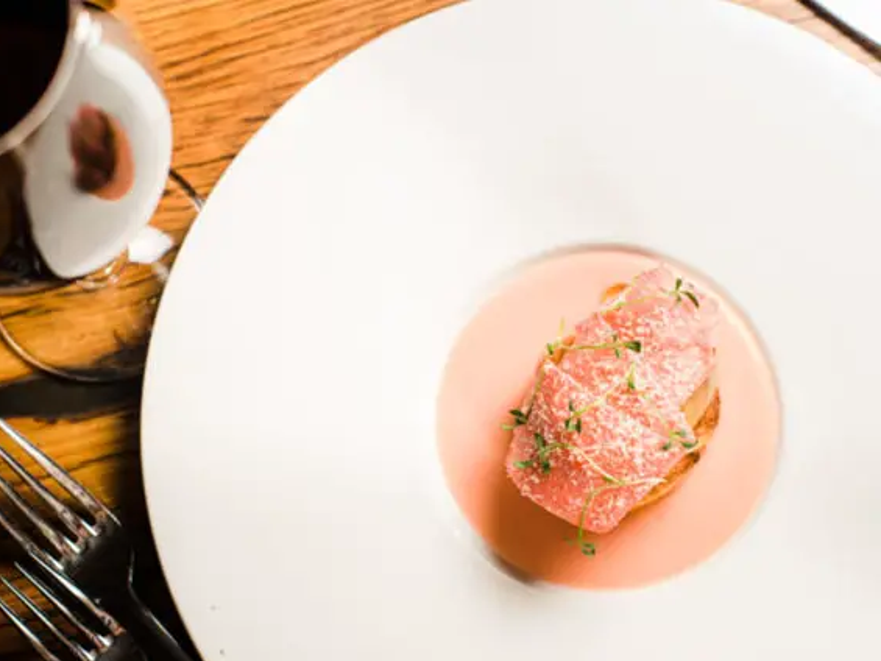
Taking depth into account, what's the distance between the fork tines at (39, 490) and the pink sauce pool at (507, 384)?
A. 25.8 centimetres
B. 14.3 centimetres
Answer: B
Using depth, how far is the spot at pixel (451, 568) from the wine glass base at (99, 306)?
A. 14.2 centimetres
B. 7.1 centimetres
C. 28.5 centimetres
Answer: A
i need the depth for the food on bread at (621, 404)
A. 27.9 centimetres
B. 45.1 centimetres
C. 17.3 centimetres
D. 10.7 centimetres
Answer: B
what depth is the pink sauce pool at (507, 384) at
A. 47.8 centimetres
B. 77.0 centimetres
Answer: A
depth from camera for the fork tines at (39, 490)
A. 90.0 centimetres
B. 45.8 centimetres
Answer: B
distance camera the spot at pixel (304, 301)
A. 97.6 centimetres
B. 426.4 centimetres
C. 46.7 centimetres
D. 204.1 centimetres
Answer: C
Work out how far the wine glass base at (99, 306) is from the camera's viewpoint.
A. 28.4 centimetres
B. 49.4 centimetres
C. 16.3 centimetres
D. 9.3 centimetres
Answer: B
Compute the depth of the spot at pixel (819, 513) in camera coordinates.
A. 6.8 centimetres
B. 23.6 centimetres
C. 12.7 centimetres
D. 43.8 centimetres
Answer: D
